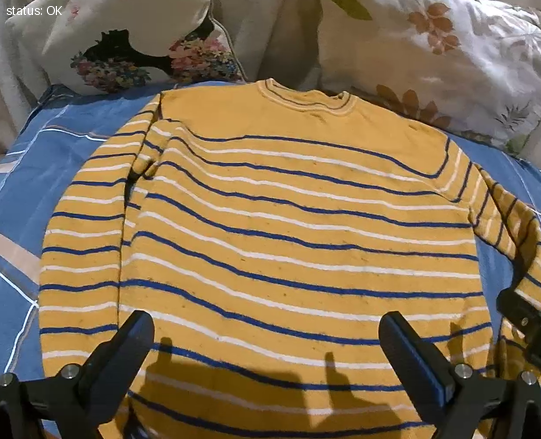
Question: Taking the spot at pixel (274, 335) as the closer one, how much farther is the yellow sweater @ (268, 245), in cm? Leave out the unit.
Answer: 4.8

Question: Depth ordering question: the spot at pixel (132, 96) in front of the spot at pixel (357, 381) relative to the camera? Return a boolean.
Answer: false

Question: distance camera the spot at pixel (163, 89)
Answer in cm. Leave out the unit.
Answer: 38.0

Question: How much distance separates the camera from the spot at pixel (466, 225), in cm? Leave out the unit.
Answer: 24.3

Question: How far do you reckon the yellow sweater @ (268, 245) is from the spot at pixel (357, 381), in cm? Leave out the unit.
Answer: 13.2

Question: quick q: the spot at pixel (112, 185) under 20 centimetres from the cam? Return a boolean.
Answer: false

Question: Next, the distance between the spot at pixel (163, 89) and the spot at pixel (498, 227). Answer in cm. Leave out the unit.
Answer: 53.0

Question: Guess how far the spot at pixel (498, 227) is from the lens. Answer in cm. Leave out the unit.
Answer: 25.8

